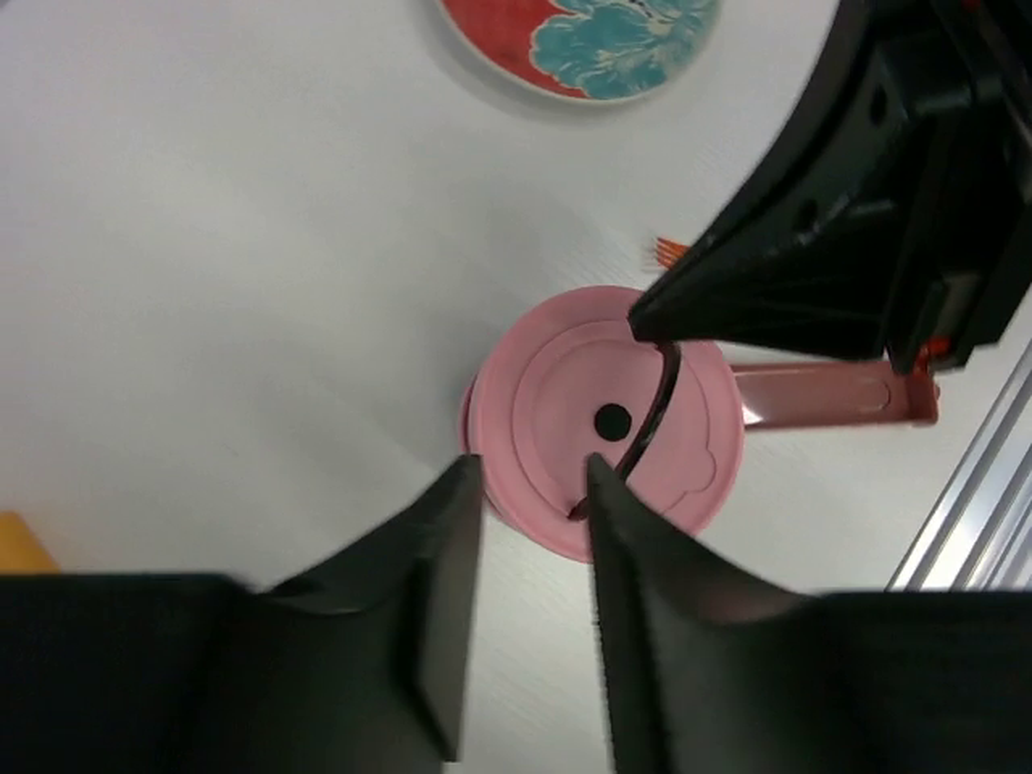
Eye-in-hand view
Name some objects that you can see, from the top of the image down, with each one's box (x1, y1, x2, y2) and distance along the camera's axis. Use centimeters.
1. red plate: [440, 0, 718, 103]; 44.7 cm
2. pink round lid: [461, 287, 743, 561]; 27.3 cm
3. yellow object: [0, 513, 60, 574]; 34.1 cm

